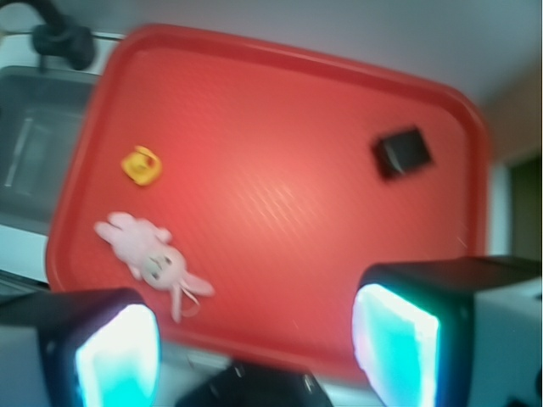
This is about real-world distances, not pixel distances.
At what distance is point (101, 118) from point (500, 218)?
16.81 inches

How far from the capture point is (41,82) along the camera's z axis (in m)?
0.292

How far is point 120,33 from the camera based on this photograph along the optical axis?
0.963 ft

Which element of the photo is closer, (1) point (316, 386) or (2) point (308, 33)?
(1) point (316, 386)

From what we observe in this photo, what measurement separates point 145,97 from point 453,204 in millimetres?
335

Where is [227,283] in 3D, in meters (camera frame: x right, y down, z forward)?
(-0.027, 0.069, 0.254)

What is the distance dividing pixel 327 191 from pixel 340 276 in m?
0.083

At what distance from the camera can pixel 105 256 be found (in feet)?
0.831

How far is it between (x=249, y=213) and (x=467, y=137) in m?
0.250

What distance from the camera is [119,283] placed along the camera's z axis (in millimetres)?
249

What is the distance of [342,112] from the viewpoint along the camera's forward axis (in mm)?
290

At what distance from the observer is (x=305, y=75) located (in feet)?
0.966

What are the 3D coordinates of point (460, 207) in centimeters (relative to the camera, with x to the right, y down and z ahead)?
(20.9, 0.0, 27.8)

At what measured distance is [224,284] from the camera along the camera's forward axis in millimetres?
254

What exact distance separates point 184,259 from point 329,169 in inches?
6.47

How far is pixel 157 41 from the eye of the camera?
11.25 inches

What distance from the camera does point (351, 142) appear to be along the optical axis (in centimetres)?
28.4

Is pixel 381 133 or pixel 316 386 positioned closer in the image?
pixel 316 386

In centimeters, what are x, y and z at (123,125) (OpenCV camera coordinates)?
(-13.5, -8.3, 27.6)

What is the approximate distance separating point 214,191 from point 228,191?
0.045 feet

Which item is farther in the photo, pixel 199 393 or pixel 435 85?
pixel 435 85
